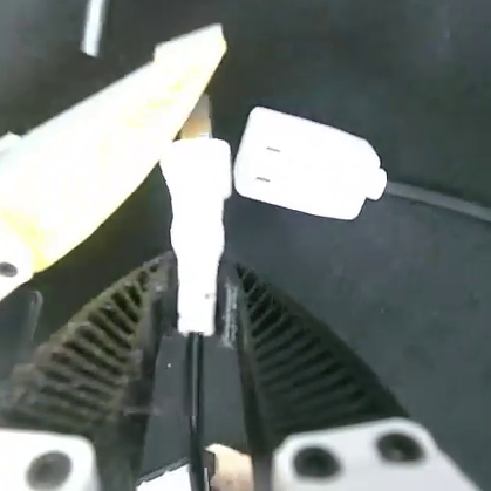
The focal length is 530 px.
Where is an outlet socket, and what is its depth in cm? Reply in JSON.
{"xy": [307, 163], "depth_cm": 19.0}
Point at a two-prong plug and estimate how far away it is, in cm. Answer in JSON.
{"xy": [196, 203], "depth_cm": 12.6}
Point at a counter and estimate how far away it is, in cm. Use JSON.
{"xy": [472, 45], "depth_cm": 18.8}
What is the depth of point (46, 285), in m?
0.24
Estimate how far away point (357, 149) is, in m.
0.19
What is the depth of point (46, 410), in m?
0.08
